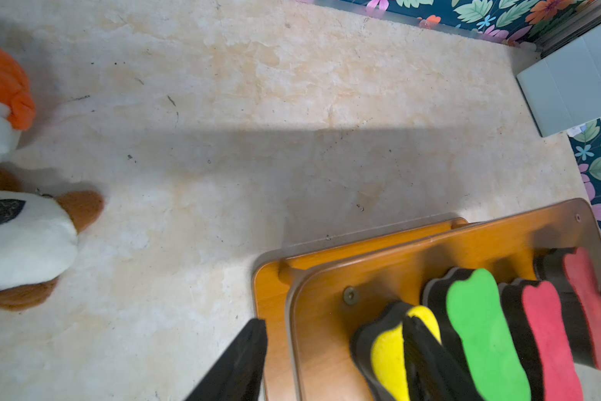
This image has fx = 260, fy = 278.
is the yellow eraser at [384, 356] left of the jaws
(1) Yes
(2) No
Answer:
(2)
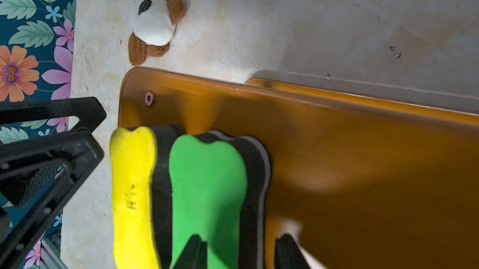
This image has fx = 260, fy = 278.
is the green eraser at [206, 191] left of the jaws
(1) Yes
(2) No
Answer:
(1)
